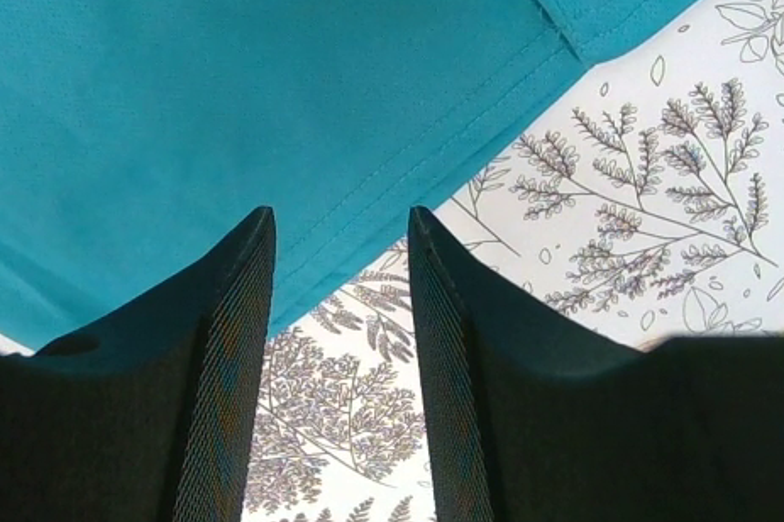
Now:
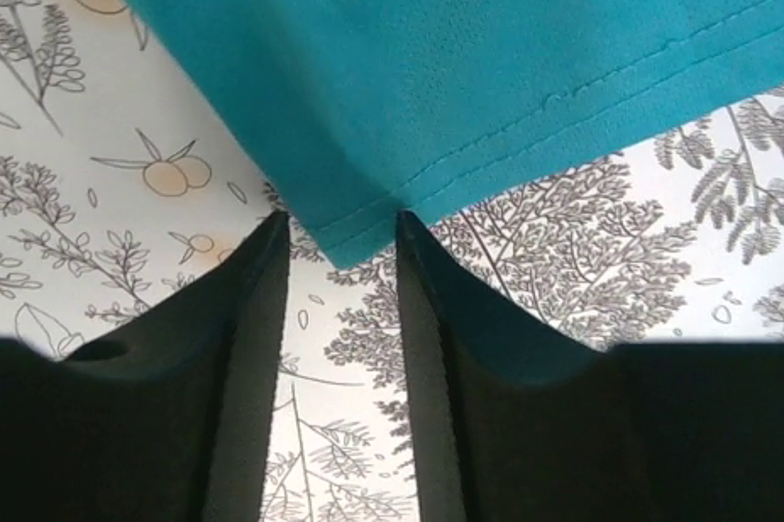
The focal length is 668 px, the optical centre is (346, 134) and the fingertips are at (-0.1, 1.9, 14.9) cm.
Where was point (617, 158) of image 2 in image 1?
[300, 333]
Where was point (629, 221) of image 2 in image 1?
[340, 369]
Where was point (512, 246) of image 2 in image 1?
[274, 397]
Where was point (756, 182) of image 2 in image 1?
[406, 329]
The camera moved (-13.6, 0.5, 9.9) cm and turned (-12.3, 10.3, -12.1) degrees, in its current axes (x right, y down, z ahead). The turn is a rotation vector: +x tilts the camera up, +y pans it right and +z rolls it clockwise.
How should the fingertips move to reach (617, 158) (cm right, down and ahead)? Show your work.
In image 1: (300, 333)
Lens distortion: small
With the camera's turn undone = (300, 333) rotated by (12.3, -10.3, 12.1) degrees = (155, 162)
Disparity in x = 155 - 617 = -462 px
Pixels from centre = 155 - 346 = -191 px
Depth = (focal length * move right - pixels from centre * move ahead) / disparity = (668 * (-13.6) - (-191) * 9.9) / (-462) = (-9084.8 - (-1890.9)) / (-462) = -7193.9 / (-462) = 15.6 cm
Right of the camera = (x - centre x) * depth / focal length = (617 - 346) * 15.6 / 668 = 6.3 cm
Down from the camera = (y - centre y) * depth / focal length = (158 - 134) * 15.6 / 668 = 0.6 cm
Offset = (right, down, depth) - fingertips = (6.3, 0.6, 15.6) - (-0.1, 1.9, 14.9) = (6.4, -1.3, 0.7) cm
Between the fingers? no
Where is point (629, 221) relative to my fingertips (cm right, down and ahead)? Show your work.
In image 1: (340, 369)
Lens distortion: small
With the camera's turn undone = (340, 369) rotated by (12.3, -10.3, 12.1) degrees = (189, 202)
Disparity in x = 189 - 629 = -440 px
Pixels from centre = 189 - 346 = -157 px
Depth = (focal length * move right - pixels from centre * move ahead) / disparity = (668 * (-13.6) - (-157) * 9.9) / (-440) = (-9084.8 - (-1554.3)) / (-440) = -7530.5 / (-440) = 17.1 cm
Right of the camera = (x - centre x) * depth / focal length = (629 - 346) * 17.1 / 668 = 7.2 cm
Down from the camera = (y - centre y) * depth / focal length = (221 - 134) * 17.1 / 668 = 2.2 cm
Offset = (right, down, depth) - fingertips = (7.2, 2.2, 17.1) - (-0.1, 1.9, 14.9) = (7.3, 0.3, 2.2) cm
Between the fingers? no
